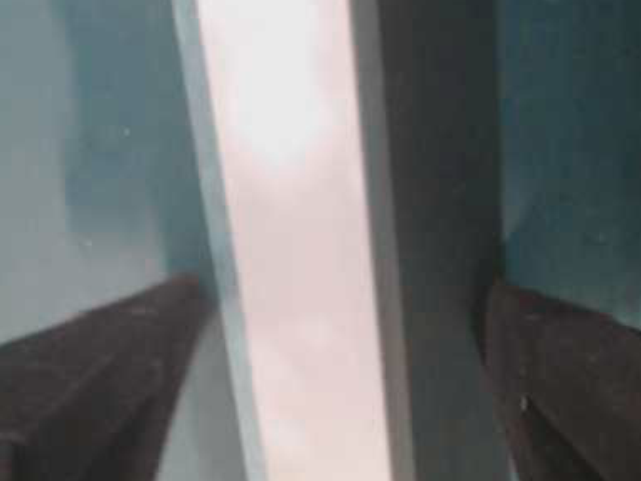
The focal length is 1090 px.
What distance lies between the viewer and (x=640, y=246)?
0.15 meters

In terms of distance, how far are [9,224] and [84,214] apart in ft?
0.04

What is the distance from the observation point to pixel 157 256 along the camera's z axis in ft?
0.51

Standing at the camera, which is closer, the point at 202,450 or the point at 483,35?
the point at 483,35

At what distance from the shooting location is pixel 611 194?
14.6 cm

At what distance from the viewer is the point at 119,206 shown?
15.2cm

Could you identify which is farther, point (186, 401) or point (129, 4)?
point (186, 401)

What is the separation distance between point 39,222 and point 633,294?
8.5 centimetres

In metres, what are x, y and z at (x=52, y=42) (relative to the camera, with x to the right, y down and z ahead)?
(-0.035, -0.026, 0.142)

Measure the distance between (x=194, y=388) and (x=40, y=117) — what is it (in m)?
0.05

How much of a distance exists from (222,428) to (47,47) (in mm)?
63

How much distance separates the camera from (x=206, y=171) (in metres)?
0.15

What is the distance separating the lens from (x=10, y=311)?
16.1cm

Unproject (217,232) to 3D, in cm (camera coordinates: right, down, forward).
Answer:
(-1.4, -0.1, 15.3)

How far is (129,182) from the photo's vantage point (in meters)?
0.15

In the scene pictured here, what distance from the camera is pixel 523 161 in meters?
0.14

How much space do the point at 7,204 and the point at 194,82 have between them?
33 mm

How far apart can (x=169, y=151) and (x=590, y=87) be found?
57 millimetres

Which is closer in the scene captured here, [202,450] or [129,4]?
[129,4]

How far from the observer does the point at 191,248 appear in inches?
6.08

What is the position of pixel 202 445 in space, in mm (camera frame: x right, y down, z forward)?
(-18, 32, 169)
